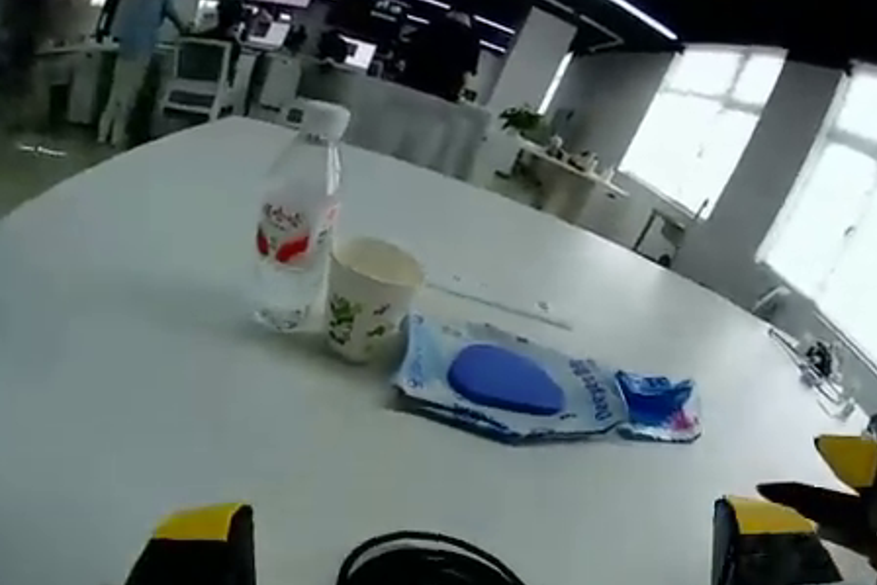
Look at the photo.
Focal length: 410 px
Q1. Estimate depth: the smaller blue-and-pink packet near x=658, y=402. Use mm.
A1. Roughly 422 mm from the viewpoint.

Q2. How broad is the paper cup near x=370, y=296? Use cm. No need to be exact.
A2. I'd estimate 6 cm.

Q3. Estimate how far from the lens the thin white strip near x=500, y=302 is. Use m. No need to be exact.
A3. About 0.51 m.

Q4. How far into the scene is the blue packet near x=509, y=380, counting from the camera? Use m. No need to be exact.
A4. Somewhere near 0.36 m.

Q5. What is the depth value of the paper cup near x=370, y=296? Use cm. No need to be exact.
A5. 28 cm, roughly.

